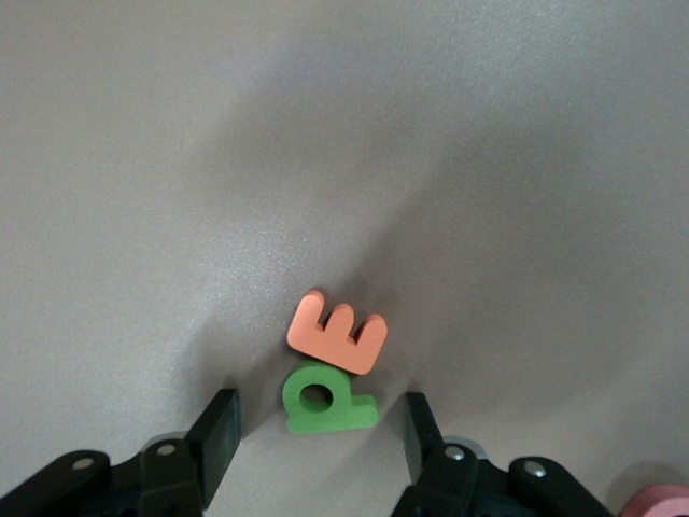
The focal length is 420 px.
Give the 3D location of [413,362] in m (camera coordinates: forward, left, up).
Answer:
(0.151, -0.024, -0.036)

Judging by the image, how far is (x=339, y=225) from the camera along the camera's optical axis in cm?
14.6

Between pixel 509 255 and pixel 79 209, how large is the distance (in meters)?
0.153

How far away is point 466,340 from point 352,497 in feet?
0.242

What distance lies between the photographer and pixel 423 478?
0.097m

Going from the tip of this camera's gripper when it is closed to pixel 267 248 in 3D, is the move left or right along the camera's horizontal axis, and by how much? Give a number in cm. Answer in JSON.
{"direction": "left", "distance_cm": 1.8}

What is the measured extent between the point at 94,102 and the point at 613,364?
0.205m

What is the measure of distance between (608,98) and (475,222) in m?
0.060

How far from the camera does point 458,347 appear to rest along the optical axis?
5.91 inches

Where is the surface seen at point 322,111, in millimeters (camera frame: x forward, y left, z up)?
(142, 9, 52)

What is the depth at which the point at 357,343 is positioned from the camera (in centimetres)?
14.3

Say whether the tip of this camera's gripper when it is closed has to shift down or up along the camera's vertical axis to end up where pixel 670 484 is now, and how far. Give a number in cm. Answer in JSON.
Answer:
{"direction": "down", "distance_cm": 2.0}

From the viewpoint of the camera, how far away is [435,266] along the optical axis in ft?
0.482

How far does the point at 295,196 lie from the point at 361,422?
82 millimetres

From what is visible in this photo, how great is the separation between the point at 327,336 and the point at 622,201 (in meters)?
0.112

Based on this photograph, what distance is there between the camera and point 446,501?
8.7 cm

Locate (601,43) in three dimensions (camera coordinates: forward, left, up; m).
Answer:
(0.138, -0.084, 0.073)

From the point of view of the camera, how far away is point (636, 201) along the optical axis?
0.143 metres

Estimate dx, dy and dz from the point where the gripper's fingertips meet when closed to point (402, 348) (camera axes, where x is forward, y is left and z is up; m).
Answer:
(-0.014, -0.030, 0.031)

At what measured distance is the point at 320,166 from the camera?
0.144 meters

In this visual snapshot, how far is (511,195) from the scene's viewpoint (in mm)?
144

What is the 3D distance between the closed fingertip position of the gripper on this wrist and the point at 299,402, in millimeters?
24
